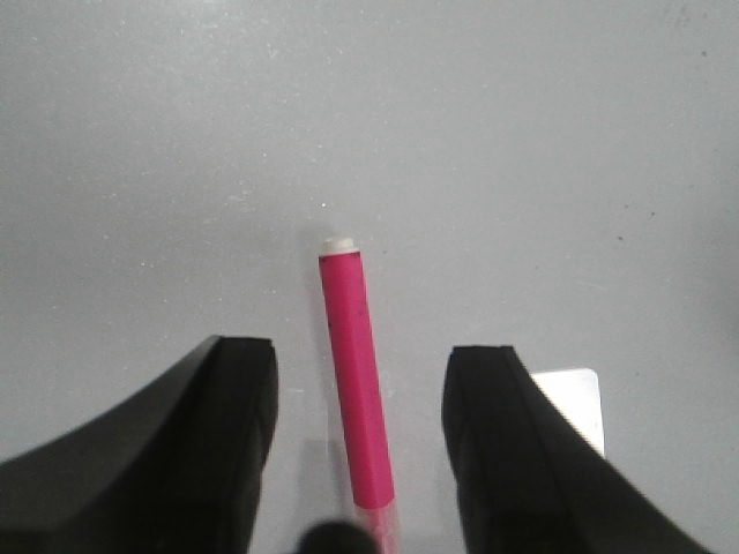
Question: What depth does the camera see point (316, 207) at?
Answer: Approximately 21.9 centimetres.

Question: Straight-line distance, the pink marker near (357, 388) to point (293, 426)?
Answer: Approximately 3.1 centimetres.

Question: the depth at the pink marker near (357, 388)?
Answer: Approximately 20.7 centimetres.

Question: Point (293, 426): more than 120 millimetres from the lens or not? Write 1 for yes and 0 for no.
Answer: 1

